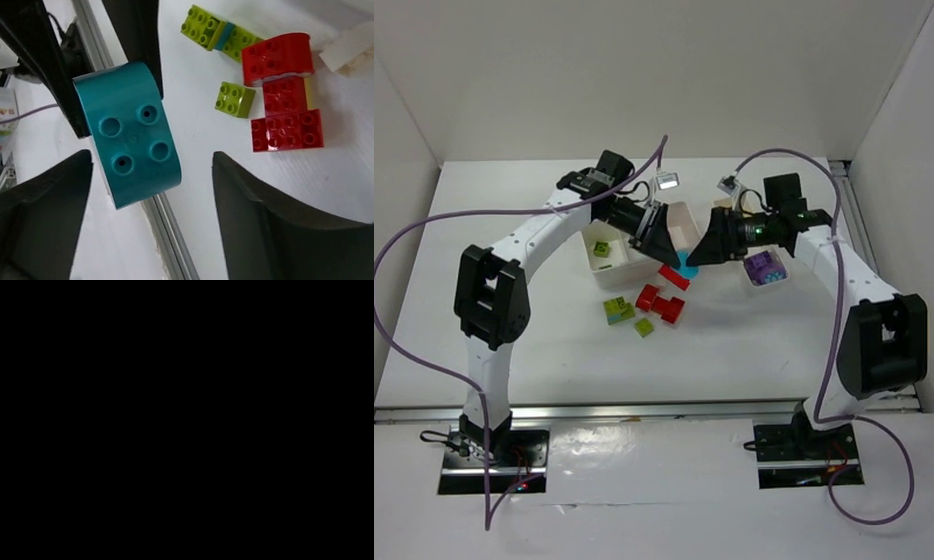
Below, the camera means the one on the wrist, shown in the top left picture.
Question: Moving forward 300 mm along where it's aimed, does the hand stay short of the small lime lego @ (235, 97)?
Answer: Nope

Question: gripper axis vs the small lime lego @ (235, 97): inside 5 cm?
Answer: Nope

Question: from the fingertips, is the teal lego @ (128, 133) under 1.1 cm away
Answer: Nope

